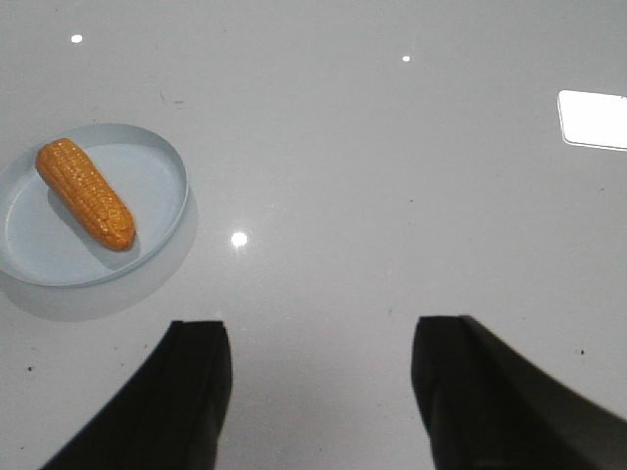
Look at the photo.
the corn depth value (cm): 43.4
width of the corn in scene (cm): 3.9
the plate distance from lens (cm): 43.5
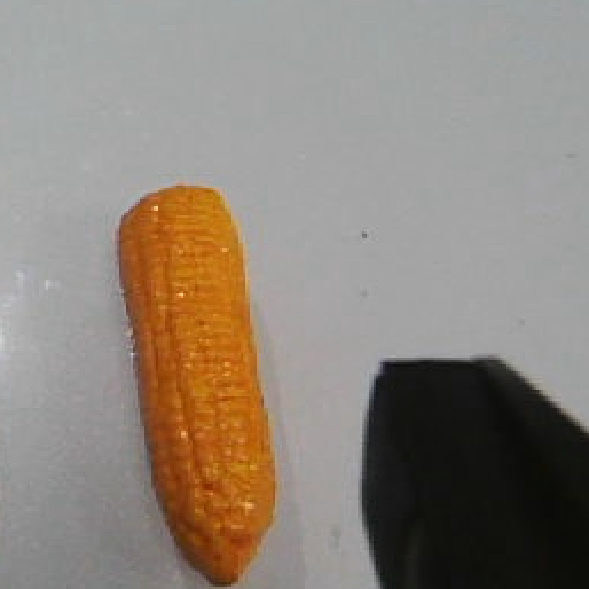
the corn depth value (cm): 37.8
